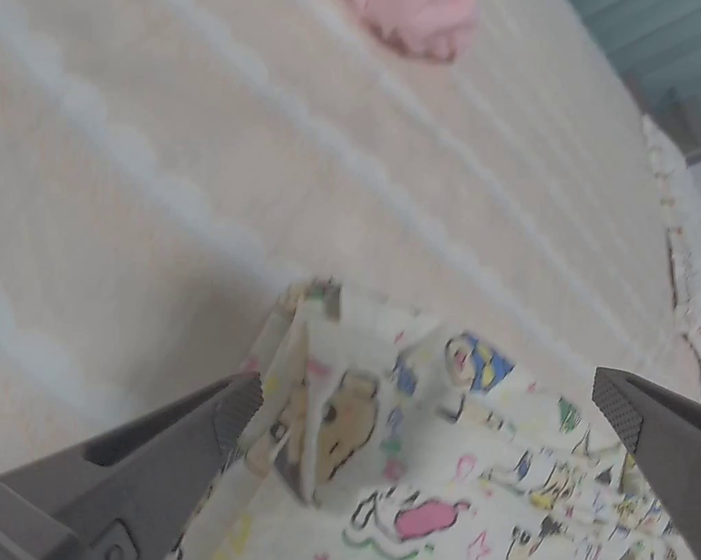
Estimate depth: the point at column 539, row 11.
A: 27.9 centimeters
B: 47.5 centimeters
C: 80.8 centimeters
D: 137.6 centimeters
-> B
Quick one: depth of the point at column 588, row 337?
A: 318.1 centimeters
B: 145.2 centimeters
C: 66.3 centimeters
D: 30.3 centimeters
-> D
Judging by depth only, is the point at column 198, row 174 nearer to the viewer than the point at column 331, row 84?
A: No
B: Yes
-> B
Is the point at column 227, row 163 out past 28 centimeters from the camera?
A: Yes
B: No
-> B
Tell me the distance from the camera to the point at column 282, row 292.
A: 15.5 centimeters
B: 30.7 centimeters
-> A
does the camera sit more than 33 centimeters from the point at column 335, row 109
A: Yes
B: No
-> B
